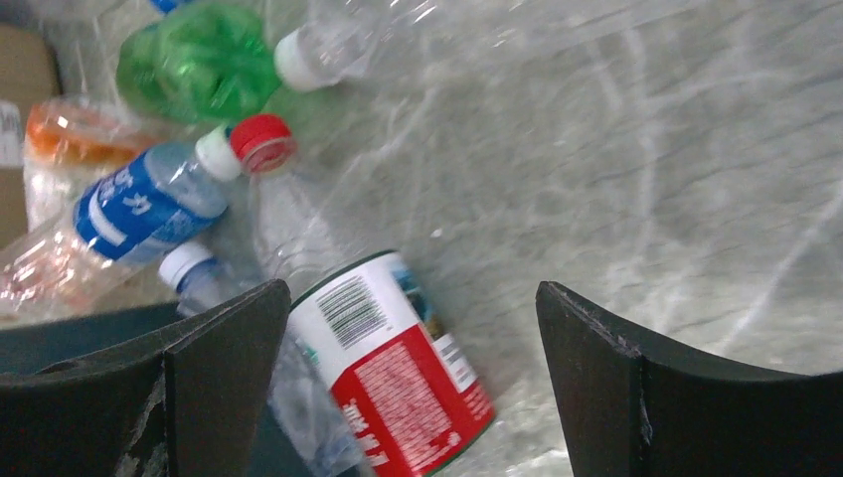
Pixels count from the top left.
What's the left-right separation from the fingertips to the red-and-white label at (x=396, y=372)? Left 0.3 in.
I'm aiming for the bottle at (x=203, y=280): left or right from here? Left.
In the direction the gripper is pointing, how far off is the bottle at (x=203, y=280)? Approx. 2.8 in.
